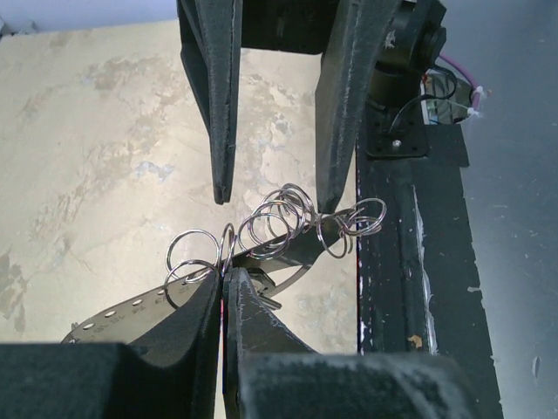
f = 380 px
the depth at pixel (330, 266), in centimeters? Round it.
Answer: Maybe 40 centimeters.
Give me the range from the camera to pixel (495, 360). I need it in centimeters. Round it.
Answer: Estimated at 34 centimeters.
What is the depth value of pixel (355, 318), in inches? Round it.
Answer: It's about 15 inches away.
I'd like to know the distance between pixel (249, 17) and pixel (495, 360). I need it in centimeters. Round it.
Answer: Around 34 centimeters, point to point.
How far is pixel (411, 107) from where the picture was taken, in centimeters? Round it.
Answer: Its depth is about 47 centimeters.
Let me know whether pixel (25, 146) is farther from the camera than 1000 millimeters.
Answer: No.
